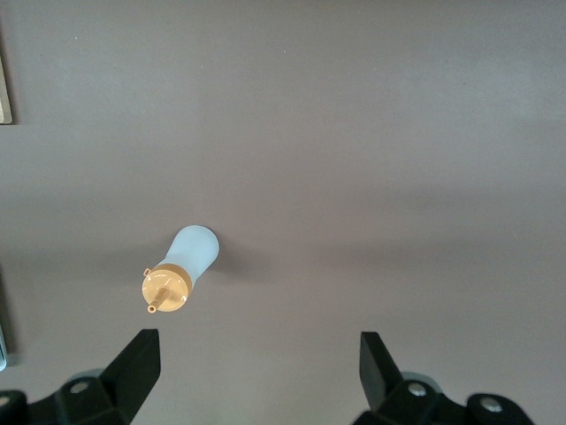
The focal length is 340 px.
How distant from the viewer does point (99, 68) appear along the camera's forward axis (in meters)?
0.479

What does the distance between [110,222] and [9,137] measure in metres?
0.187

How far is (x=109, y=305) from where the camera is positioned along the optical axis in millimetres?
567

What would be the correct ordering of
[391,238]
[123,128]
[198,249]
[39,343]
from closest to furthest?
[198,249]
[123,128]
[391,238]
[39,343]

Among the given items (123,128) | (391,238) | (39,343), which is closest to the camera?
(123,128)

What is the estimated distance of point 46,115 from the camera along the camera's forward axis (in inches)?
19.42

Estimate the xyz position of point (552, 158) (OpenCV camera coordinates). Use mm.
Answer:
(408, -86, 518)

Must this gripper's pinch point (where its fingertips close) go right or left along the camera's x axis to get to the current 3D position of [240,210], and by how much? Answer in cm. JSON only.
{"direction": "left", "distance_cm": 5.9}

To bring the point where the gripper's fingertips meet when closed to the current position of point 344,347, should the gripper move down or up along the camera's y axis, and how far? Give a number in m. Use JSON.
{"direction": "down", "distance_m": 0.172}

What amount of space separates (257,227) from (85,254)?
0.281 m

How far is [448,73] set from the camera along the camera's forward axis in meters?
0.487

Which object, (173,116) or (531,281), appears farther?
(531,281)

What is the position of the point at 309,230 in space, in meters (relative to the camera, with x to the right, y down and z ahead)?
(0.038, 0.026, 0.541)

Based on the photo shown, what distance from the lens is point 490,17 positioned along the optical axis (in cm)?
47.0

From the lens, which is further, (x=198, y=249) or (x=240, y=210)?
(x=240, y=210)

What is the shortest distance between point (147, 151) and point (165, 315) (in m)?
0.271

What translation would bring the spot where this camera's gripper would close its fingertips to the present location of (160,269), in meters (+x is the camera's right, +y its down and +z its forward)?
(-0.131, 0.003, 0.224)

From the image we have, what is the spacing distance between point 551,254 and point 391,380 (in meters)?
0.598

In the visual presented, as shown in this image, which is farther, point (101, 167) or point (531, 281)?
point (531, 281)

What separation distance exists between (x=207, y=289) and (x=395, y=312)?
31.8cm

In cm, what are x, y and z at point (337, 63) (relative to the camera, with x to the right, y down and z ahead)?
(7.4, -21.3, 48.2)

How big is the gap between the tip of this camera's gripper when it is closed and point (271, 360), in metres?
0.476

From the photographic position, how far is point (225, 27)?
0.469 meters

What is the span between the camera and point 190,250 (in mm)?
452

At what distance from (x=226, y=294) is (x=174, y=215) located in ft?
0.506

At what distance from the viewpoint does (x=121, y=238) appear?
0.540 metres

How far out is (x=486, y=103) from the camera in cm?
49.8
